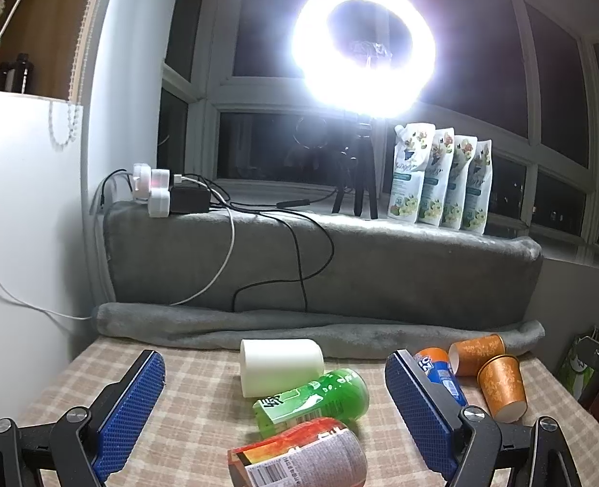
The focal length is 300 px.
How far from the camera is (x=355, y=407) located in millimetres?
280

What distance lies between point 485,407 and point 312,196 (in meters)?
0.967

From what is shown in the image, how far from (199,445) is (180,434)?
1.04 inches

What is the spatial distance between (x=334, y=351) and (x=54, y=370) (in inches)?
18.02

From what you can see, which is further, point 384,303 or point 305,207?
point 305,207

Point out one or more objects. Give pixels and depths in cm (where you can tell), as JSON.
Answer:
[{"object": "ring light", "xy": [363, 46]}, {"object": "power strip", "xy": [164, 193], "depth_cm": 41.0}, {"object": "green cup", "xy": [315, 401], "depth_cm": 27.1}, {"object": "white cup", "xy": [281, 370], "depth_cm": 31.6}, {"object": "orange-labelled cup", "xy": [299, 468], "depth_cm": 16.9}]

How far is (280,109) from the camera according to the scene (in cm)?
110.0

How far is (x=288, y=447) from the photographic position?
185 millimetres

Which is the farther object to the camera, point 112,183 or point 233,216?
point 112,183

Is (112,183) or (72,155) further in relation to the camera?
(112,183)

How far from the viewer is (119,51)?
0.422m

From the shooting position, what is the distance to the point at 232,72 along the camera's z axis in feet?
3.444

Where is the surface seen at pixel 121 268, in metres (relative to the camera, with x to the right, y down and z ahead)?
(-0.301, 0.037, 0.441)

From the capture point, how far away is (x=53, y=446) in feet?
0.141

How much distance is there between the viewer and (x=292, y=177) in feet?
3.999

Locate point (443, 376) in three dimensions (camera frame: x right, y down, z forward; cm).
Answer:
(18.0, 15.6, 30.6)

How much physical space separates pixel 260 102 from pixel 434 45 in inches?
30.65

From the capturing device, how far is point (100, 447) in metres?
0.052
